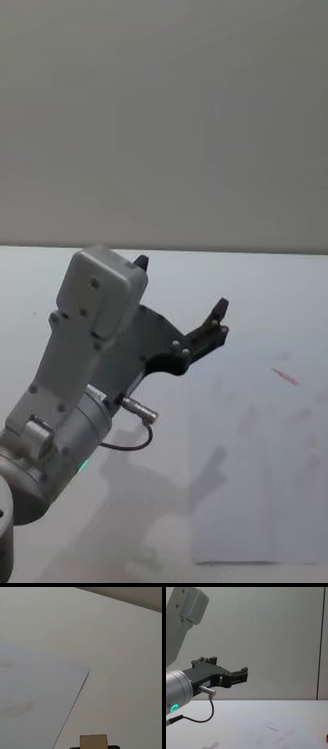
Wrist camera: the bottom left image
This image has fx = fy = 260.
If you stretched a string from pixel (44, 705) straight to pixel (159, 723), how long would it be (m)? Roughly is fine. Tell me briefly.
The distance is about 0.13 m.
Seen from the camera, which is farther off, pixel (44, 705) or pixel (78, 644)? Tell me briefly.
I think pixel (78, 644).
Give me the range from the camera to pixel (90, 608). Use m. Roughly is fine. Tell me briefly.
It's roughly 0.41 m from the lens.
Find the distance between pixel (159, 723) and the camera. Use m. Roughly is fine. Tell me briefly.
Around 0.29 m.
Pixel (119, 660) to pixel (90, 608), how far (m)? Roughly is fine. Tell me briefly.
About 0.11 m apart.
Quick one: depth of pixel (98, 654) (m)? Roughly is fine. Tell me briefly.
Looks like 0.35 m.
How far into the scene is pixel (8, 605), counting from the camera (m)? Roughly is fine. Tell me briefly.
Estimated at 0.41 m.
